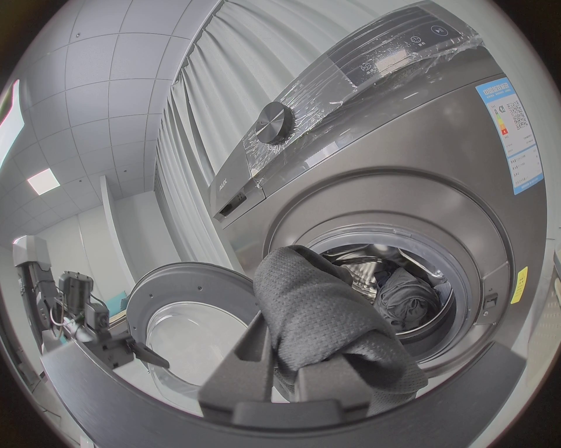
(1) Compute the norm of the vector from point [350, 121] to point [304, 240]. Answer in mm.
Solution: 180
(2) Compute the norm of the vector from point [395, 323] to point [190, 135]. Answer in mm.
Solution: 1889
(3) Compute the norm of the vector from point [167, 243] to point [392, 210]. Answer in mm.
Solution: 4544
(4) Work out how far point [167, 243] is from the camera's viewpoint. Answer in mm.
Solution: 3409
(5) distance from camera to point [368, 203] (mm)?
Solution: 164
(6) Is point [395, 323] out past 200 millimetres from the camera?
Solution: Yes.
